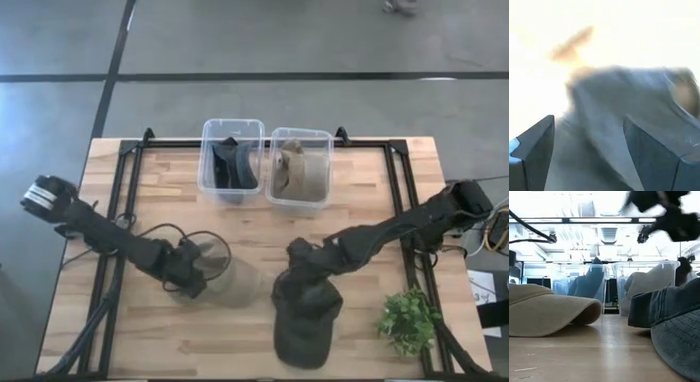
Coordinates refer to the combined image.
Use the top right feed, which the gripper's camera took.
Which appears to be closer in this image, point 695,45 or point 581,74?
point 695,45

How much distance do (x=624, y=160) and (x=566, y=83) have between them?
0.393 ft

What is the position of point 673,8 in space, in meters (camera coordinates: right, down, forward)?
(0.067, -0.086, 0.182)

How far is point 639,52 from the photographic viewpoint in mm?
196

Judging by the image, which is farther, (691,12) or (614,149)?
(614,149)

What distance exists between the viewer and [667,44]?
188 millimetres

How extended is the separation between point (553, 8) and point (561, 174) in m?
0.229

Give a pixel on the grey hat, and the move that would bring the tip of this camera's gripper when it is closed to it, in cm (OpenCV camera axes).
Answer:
(630, 112), offset (3.7, 0.1, 10.1)

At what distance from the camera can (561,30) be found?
219 millimetres

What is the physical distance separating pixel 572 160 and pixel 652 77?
0.496ft

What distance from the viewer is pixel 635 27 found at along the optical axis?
19.3cm

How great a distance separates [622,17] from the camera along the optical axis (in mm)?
196

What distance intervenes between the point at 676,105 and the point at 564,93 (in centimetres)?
13.4

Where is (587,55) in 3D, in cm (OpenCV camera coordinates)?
(-2.2, -4.9, 21.4)

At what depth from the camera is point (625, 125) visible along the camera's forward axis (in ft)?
0.349

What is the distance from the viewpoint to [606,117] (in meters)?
0.218

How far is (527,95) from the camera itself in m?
0.251
